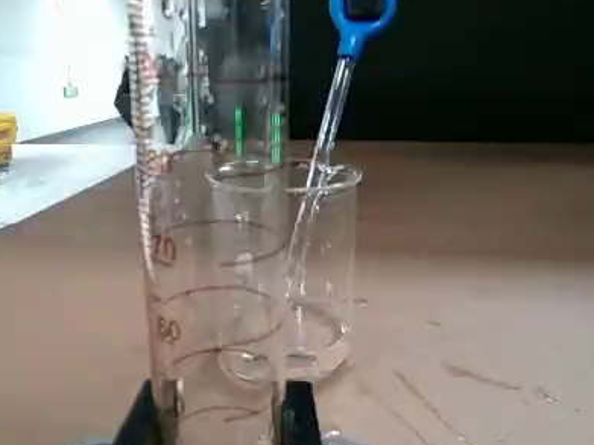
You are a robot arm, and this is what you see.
- What's the 3D distance the graduated cylinder at pixel column 211, row 228 to point column 404, row 58?
A: 269 mm
B: 567 mm
C: 128 mm
D: 1194 mm
- D
- What distance is the graduated cylinder at pixel column 211, row 228 from the camera at?
A: 70 mm
B: 119 mm
C: 41 mm
D: 24 mm
- B
- Could you figure out which of point column 245, row 0 and point column 567, row 427 is farther away?
A: point column 245, row 0
B: point column 567, row 427
- B
- What's the range from the camera to point column 404, row 58?
A: 1237 mm
B: 12947 mm
C: 5919 mm
D: 2706 mm
- A
- Estimate the distance from the camera to point column 263, row 342.
A: 242 mm
B: 129 mm
C: 69 mm
D: 452 mm
- B
